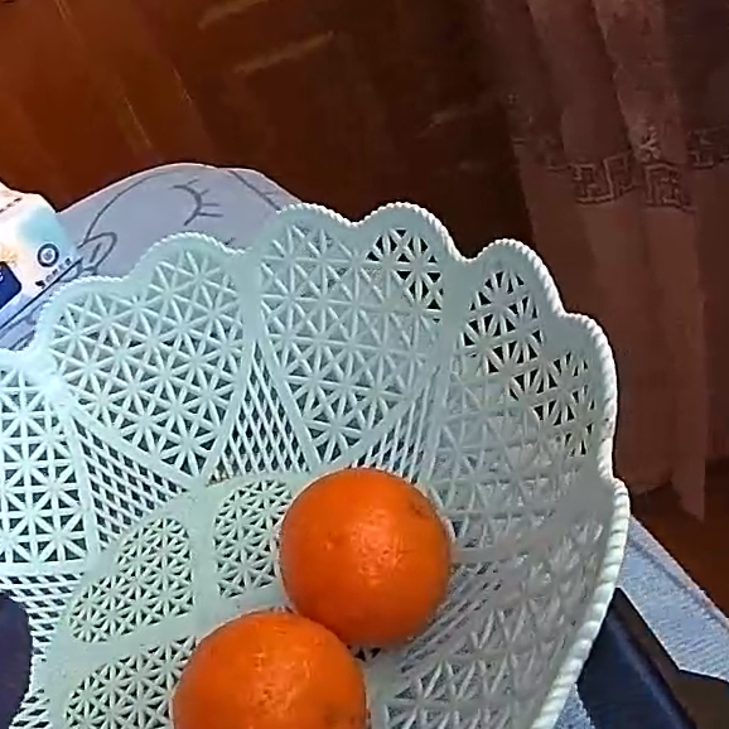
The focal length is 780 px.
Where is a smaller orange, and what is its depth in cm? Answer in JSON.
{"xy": [367, 550], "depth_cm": 15.3}
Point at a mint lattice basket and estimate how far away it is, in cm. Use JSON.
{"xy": [109, 471], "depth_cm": 22.4}
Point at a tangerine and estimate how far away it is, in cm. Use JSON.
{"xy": [270, 699], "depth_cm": 13.0}
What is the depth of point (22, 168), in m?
1.121
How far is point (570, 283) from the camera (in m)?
0.906
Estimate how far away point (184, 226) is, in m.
0.403
